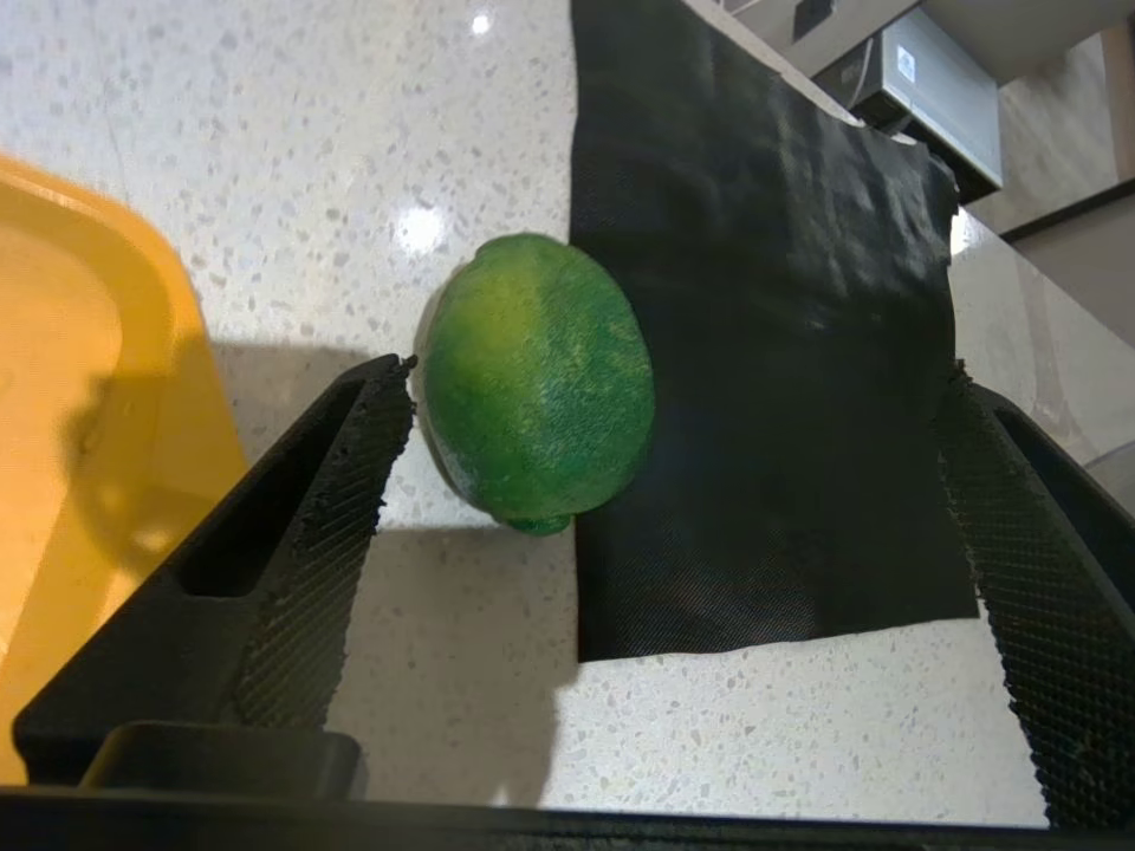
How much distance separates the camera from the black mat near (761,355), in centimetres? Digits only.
34.0
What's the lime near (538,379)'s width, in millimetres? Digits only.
80
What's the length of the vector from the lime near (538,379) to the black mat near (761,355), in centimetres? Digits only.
16.4
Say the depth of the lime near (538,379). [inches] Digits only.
8.0
